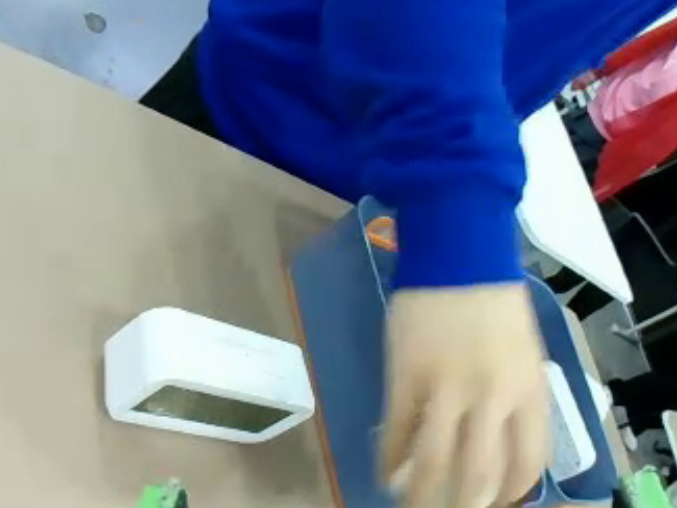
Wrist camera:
**Question:** The spot at pixel column 211, row 155 is how far from the camera, in cm? Reply in plain English.
**Answer:** The camera is 65.9 cm from the spot at pixel column 211, row 155.

**Question:** The spot at pixel column 184, row 440 is how far from the camera, in cm? Reply in plain English.
**Answer:** The camera is 48.9 cm from the spot at pixel column 184, row 440.

**Question:** The spot at pixel column 317, row 336 is how far from the camera, in cm? Reply in plain English.
**Answer:** The camera is 62.1 cm from the spot at pixel column 317, row 336.

**Question:** The spot at pixel column 388, row 42 is how far from the camera, in cm? Reply in plain English.
**Answer:** The camera is 45.3 cm from the spot at pixel column 388, row 42.

